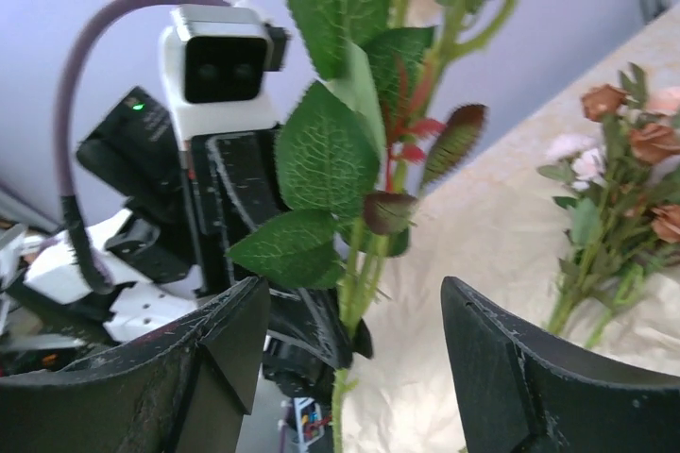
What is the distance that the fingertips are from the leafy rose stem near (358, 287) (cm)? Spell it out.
One centimetre.
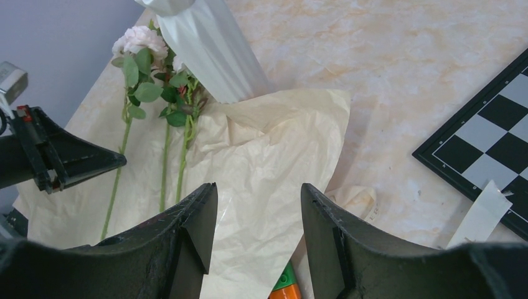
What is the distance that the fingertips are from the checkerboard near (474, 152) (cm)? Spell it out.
Twenty-eight centimetres.
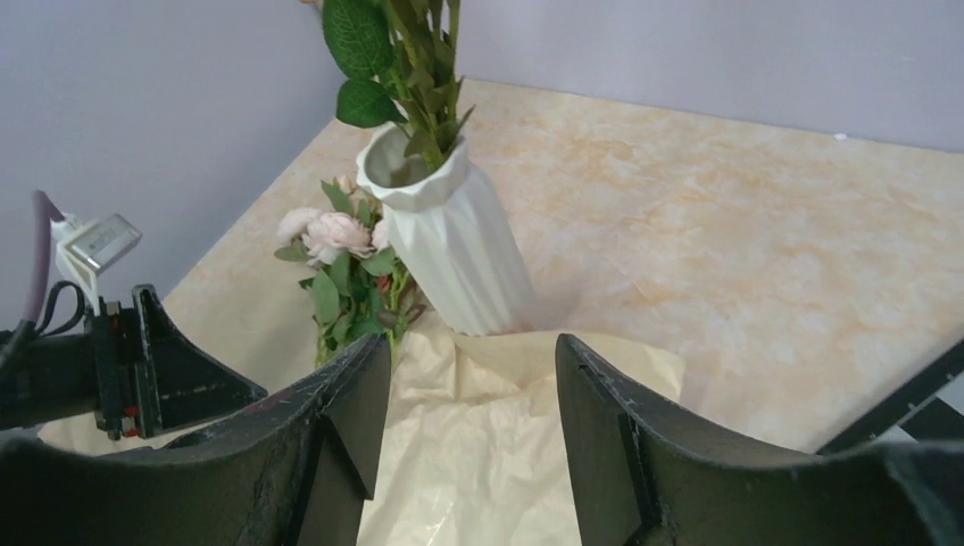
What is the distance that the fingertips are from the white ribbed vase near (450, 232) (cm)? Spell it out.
Sixteen centimetres.
